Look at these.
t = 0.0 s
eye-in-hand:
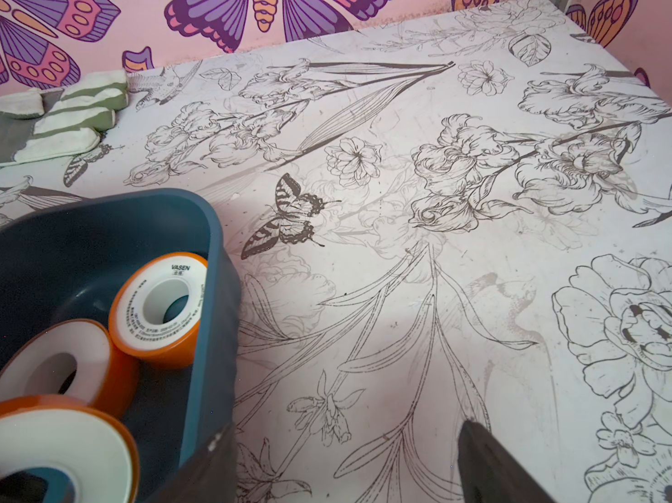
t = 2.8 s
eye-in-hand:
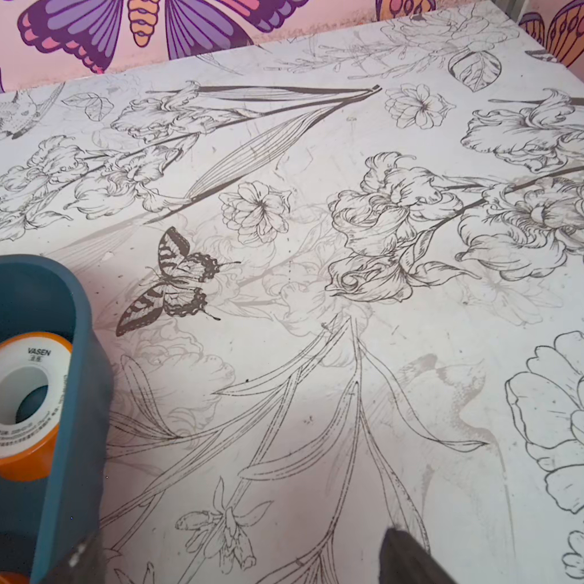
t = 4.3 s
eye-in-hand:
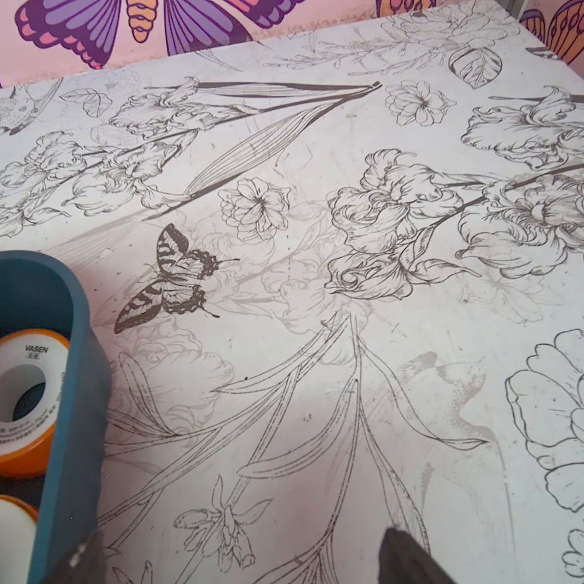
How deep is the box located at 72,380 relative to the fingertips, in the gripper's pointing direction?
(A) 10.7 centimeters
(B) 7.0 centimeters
B
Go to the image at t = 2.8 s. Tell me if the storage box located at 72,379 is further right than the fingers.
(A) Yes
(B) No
B
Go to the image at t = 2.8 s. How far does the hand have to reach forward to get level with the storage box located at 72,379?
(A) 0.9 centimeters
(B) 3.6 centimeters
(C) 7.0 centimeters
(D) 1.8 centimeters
C
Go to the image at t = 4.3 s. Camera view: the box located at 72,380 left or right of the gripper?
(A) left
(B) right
A
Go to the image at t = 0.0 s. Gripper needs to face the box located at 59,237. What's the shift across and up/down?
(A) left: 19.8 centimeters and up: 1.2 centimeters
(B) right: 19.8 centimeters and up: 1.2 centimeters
A
